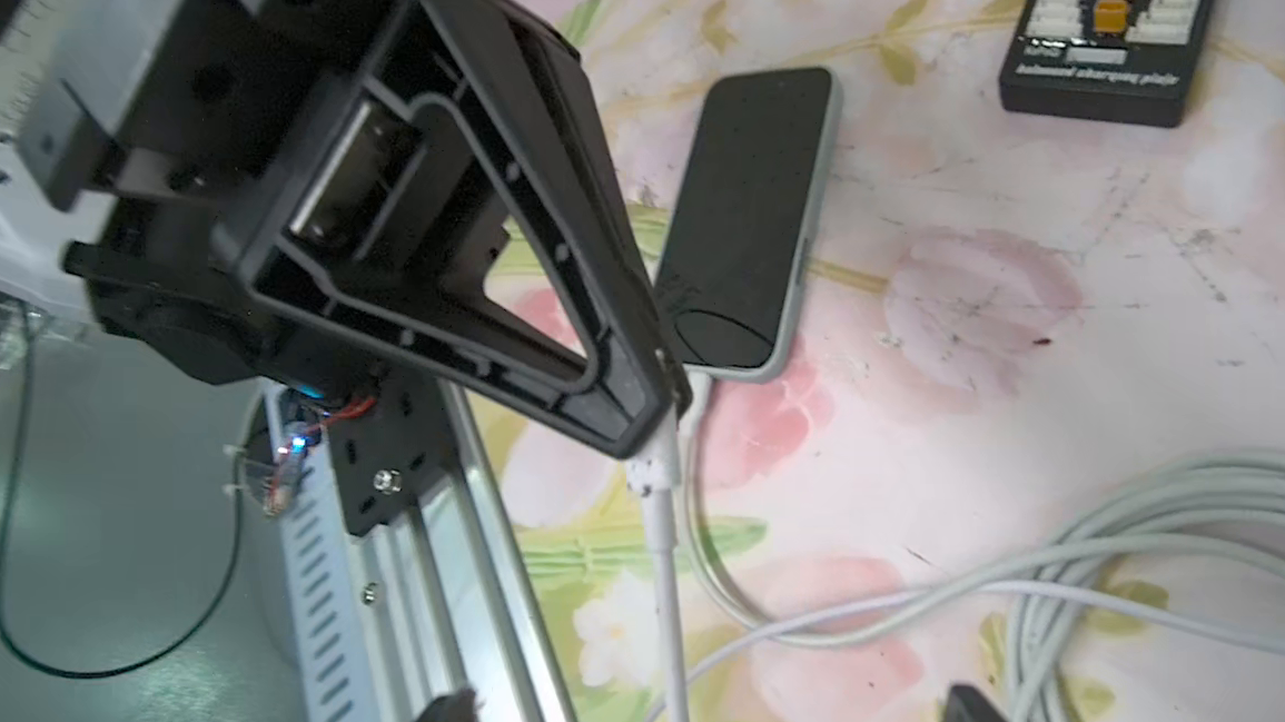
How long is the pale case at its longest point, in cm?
~15.0 cm.
